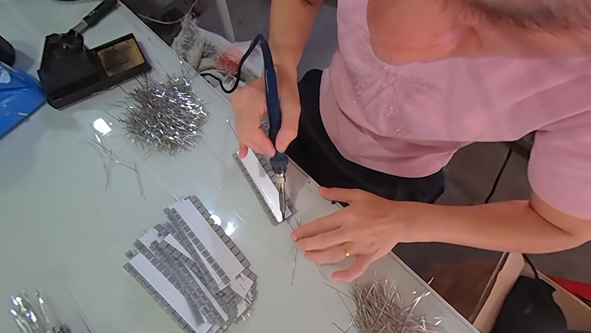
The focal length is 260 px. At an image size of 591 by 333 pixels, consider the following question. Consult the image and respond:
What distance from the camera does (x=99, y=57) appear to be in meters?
0.435

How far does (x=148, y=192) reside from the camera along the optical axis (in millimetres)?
367

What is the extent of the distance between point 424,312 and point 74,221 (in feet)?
1.581

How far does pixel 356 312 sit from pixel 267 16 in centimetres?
189.5

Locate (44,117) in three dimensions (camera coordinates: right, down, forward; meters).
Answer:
(-0.407, -0.080, 0.415)

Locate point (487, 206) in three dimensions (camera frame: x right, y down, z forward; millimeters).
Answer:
(263, 55, 350)

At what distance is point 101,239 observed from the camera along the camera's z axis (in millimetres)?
356

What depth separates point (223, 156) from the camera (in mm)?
392

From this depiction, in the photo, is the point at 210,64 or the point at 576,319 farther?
the point at 210,64

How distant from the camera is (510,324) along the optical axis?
563 mm

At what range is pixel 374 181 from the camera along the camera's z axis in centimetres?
47.4

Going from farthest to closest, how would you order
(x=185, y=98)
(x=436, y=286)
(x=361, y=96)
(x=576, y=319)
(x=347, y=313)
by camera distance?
(x=436, y=286)
(x=576, y=319)
(x=185, y=98)
(x=361, y=96)
(x=347, y=313)

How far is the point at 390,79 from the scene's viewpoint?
29.9cm

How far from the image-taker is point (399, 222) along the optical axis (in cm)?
32.6

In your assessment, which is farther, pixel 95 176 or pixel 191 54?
pixel 191 54

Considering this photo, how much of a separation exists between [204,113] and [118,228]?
0.209 m

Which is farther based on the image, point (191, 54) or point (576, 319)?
point (191, 54)

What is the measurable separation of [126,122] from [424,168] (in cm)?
50.4

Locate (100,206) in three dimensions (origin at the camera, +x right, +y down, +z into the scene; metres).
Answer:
(-0.282, 0.058, 0.369)

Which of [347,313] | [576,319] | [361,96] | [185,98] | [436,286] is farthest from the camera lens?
[436,286]

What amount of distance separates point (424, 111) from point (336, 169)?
223 mm

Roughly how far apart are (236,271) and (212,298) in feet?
0.131

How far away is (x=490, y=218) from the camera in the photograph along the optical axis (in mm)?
332
